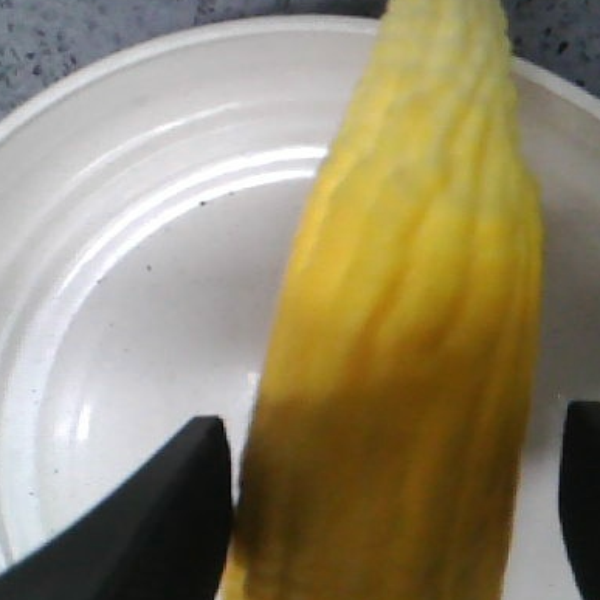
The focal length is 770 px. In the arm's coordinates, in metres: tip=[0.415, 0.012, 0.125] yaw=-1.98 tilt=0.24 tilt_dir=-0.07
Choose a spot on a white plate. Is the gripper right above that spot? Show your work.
White plate: pixel (104, 241)
Where the gripper would land: (396, 461)
Gap right in the picture ~ -0.066 m
Gap up in the picture ~ 0.028 m
Picture right, in the arm's axes = (cos(yaw), sin(yaw)) = (cos(-1.98), sin(-1.98)) = (-0.398, -0.917)
Picture up, in the arm's axes = (-sin(yaw), cos(yaw)) = (0.917, -0.398)
Move = gap right * picture right + gap up * picture up = -0.066 * (-0.398, -0.917) + 0.028 * (0.917, -0.398) = (0.052, 0.049) m
Goal = tip + move = (0.415, 0.012) + (0.052, 0.049) = (0.467, 0.061) m
Distance to move = sqrt(0.052**2 + 0.049**2) = 0.071 m
Lined up (within 0.02 m)? 0.071 >= 0.02, so no
